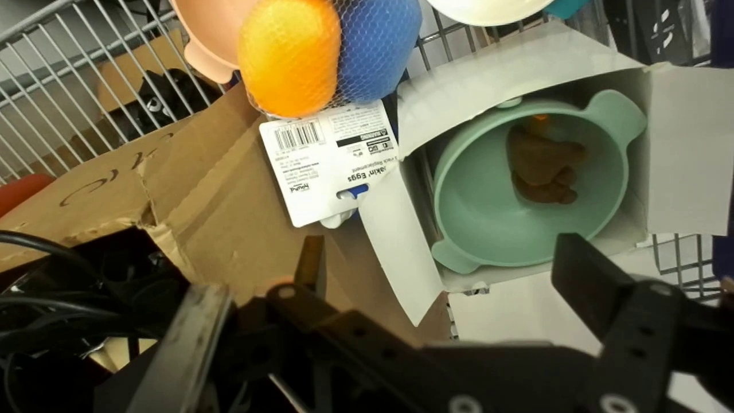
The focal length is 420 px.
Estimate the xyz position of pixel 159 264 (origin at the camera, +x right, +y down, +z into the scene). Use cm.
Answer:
(-11.2, 3.1, 22.8)

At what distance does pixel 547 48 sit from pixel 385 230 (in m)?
0.17

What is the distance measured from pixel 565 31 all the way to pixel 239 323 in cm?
31.5

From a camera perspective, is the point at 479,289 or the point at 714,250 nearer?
the point at 479,289

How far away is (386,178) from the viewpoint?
26.6 centimetres

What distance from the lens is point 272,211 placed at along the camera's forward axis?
0.28 metres

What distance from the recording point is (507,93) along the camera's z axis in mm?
250

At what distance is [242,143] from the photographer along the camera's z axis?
11.05 inches

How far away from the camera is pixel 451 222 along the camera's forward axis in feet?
1.00

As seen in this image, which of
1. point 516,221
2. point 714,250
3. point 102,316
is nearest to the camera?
point 102,316

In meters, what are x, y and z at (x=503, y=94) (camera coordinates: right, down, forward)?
(0.083, -0.067, 0.252)

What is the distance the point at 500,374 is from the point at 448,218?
221 mm

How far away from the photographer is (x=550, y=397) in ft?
0.27

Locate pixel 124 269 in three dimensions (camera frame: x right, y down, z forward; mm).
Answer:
(-126, 33, 220)

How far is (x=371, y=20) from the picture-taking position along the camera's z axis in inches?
10.65

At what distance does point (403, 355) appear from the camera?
0.08 m

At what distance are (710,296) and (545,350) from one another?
52.1 centimetres

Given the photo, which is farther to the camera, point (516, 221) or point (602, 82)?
point (516, 221)

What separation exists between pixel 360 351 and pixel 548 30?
0.32 meters

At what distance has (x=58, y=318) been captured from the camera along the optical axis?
20.6 cm

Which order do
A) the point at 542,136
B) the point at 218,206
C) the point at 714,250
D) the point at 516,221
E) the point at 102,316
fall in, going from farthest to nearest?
the point at 714,250 > the point at 516,221 > the point at 542,136 > the point at 218,206 > the point at 102,316

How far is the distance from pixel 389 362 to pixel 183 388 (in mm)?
40
